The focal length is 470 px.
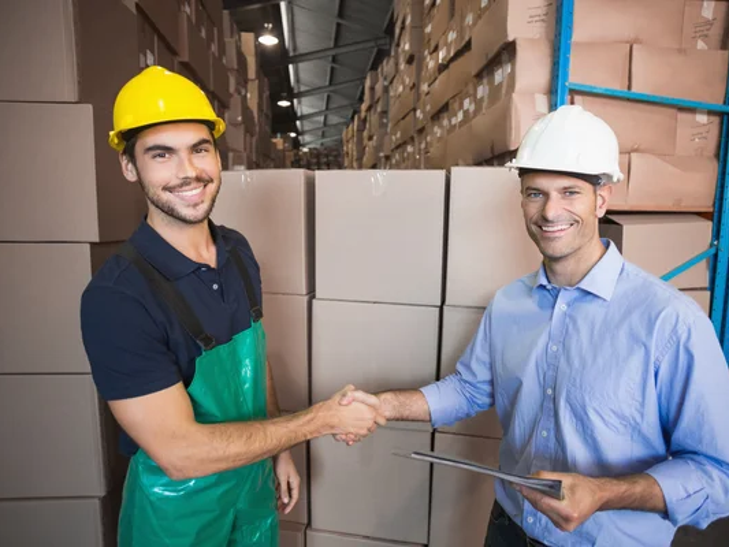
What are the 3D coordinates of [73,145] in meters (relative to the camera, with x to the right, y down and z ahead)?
(-1.10, -0.48, 1.80)

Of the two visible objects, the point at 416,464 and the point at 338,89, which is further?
the point at 338,89

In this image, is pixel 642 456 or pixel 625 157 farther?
pixel 625 157

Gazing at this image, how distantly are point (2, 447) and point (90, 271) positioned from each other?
82 centimetres

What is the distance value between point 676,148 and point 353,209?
6.23 ft

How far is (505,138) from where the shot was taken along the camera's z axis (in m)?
2.41

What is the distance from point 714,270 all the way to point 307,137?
64.8ft

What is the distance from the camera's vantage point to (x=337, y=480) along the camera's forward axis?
2.17 meters

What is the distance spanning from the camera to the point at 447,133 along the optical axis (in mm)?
3761

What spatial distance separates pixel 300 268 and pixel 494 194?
0.85 meters

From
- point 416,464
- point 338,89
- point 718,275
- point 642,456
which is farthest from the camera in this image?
point 338,89

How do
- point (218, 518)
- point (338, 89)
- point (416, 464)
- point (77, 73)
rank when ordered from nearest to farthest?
1. point (218, 518)
2. point (77, 73)
3. point (416, 464)
4. point (338, 89)

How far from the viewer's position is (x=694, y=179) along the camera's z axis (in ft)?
8.40

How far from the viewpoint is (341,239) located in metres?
1.98

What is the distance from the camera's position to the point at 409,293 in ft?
6.44

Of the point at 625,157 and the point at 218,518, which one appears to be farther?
the point at 625,157

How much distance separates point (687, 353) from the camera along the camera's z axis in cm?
106

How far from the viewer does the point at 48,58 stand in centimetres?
176

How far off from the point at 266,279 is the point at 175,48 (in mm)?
2121

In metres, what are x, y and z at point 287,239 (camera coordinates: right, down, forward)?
(-0.33, -0.14, 2.03)

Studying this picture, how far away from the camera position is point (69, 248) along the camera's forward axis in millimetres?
1861

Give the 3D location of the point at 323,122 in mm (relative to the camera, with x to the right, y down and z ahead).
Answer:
(-1512, -5612, 17610)

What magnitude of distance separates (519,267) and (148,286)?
1333 mm
